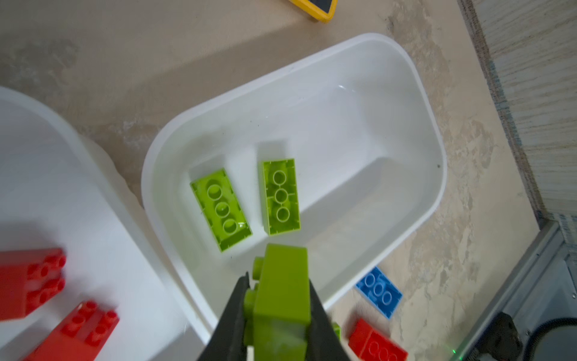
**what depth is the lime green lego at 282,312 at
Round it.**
7cm

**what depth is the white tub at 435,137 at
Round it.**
19cm

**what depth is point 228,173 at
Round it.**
19cm

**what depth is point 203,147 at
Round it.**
18cm

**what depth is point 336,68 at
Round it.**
19cm

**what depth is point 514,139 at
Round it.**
35cm

